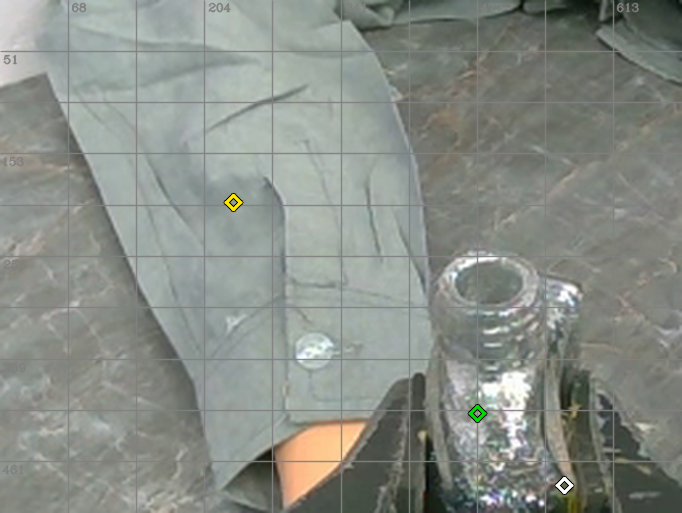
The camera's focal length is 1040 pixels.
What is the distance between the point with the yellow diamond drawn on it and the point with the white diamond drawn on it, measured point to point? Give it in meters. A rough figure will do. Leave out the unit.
0.30
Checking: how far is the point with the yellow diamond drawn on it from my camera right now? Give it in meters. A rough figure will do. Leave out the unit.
0.40
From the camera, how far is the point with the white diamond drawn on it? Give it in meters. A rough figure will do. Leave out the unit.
0.11
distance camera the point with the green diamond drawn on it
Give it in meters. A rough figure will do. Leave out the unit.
0.12
